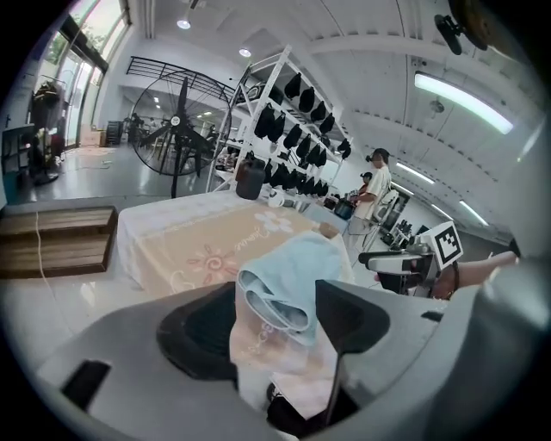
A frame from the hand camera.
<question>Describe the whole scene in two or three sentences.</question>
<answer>A gripper is at a folded light blue cloth over a table with a tan printed covering in a bright, spacious indoor room. Behind the table are a large black fan and a white rack with many dark items hanging from it. A person in a cap and light-coloured top stands near the rack, and another gripper with a black-and-white marker is on the right.</answer>
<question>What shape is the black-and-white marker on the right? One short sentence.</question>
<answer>The marker is square.</answer>
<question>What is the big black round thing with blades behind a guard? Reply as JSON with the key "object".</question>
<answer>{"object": "fan"}</answer>
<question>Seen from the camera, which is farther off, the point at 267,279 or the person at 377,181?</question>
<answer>The person at 377,181.</answer>
